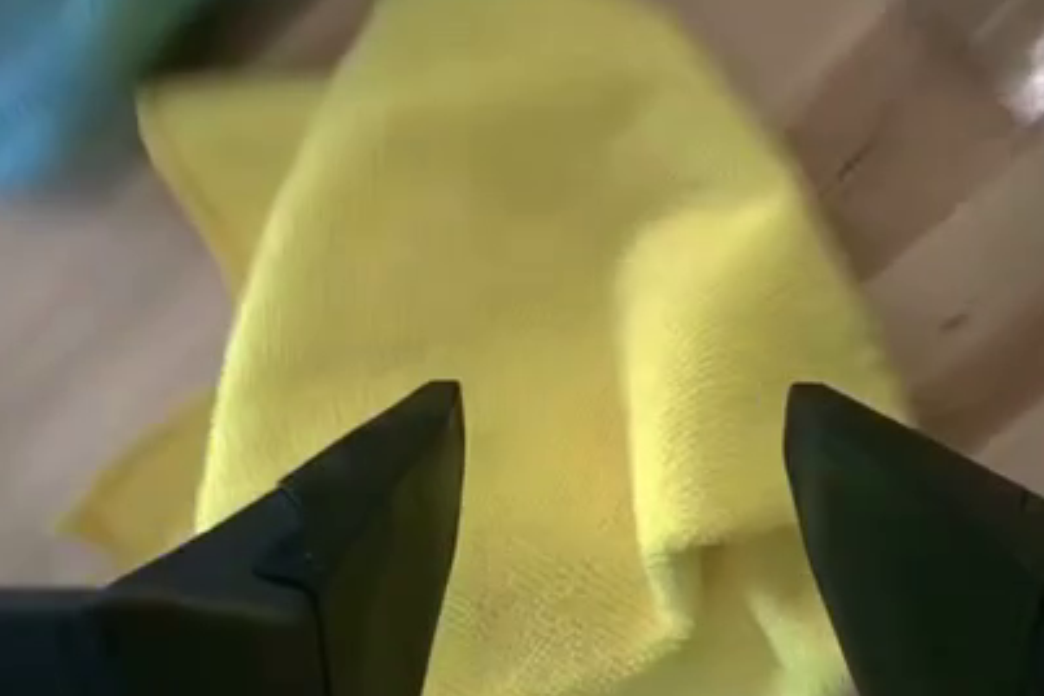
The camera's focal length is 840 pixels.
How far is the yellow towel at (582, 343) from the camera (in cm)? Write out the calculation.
True size ≈ 13.3 cm
Edge pixels: (216, 394), (859, 305)
Size in the image = √((859 - 216)² + (394 - 305)²) = 649 px
Depth = focal length × true size / size in the image = 840 × 13.3 / 649 = 17.2 cm
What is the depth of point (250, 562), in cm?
6.2
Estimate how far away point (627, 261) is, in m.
0.17
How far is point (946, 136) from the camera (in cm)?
18.8
